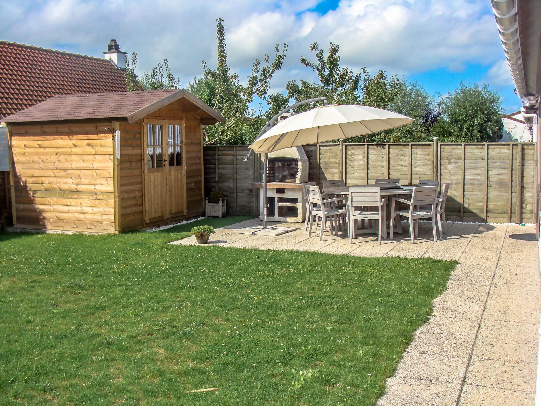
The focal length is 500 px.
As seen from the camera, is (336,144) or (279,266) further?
(336,144)

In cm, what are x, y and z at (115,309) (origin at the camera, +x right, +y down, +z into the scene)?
(-173, 119, 562)

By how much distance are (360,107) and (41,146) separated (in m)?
7.19

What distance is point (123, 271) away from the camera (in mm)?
7324

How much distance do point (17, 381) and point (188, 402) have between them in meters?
1.43

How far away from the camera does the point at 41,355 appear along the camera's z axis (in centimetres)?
438

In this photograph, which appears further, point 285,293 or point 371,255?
point 371,255

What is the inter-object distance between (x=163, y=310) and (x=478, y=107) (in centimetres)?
2850

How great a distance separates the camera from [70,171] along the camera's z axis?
36.4 feet

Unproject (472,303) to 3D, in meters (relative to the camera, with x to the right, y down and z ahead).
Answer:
(2.28, 1.13, 5.68)

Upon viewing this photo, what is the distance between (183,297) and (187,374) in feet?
6.72

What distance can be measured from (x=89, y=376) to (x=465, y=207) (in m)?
9.69

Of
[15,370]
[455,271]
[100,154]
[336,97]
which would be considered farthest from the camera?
[336,97]

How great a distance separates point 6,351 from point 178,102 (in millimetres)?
8816

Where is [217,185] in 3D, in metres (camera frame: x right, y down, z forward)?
(-1.44, -0.47, 13.82)

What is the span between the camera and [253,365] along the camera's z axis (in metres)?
4.09

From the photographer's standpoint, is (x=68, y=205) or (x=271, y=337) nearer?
(x=271, y=337)

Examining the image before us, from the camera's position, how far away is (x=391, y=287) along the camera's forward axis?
616 centimetres

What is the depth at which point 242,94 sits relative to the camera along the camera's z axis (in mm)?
17000

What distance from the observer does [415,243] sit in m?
9.27

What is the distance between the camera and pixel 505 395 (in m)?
3.56

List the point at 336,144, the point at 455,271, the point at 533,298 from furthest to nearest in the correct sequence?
1. the point at 336,144
2. the point at 455,271
3. the point at 533,298

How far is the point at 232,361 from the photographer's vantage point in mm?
4188
